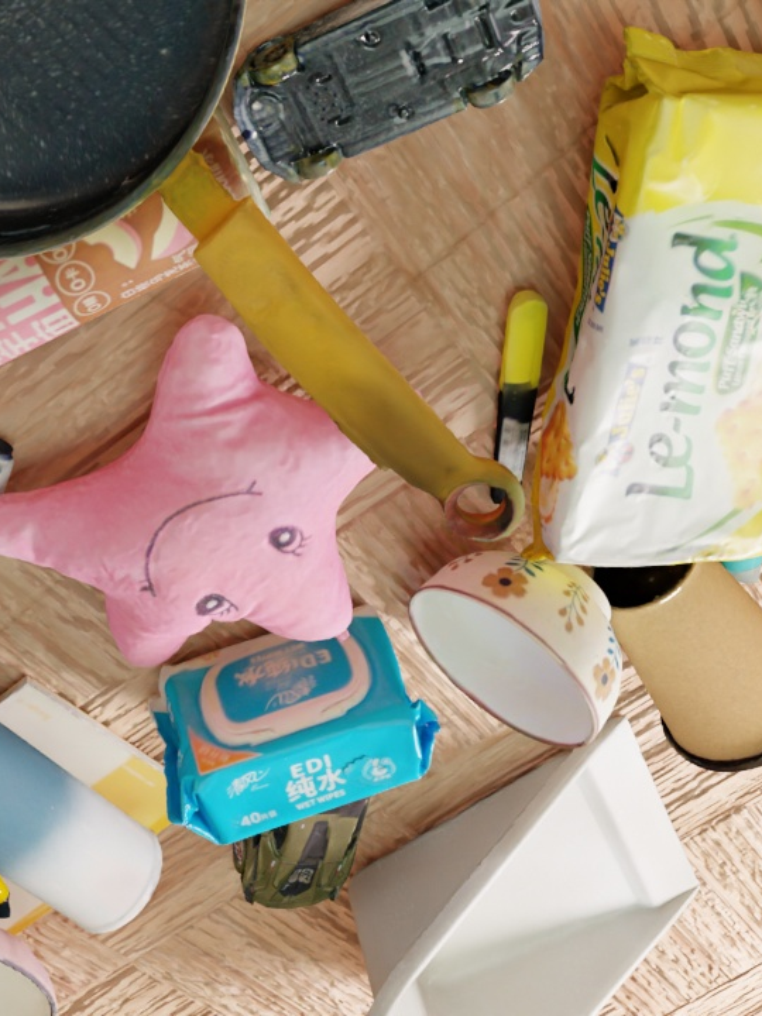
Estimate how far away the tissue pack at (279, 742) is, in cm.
66.1
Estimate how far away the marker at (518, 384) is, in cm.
61.7
